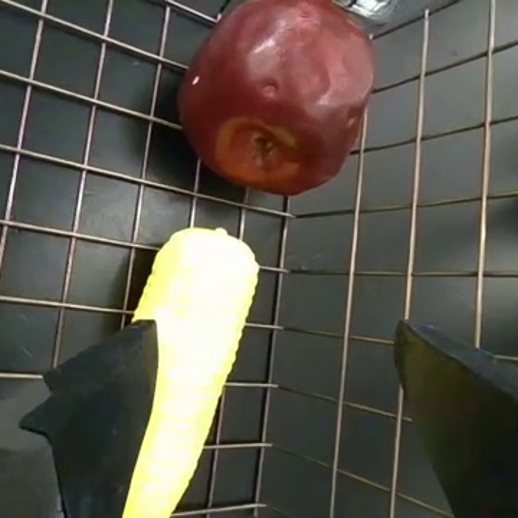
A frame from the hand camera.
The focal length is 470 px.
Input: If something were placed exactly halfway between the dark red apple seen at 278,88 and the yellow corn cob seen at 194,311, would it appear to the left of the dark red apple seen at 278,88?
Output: yes
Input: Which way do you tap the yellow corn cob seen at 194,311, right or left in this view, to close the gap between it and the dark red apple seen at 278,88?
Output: right
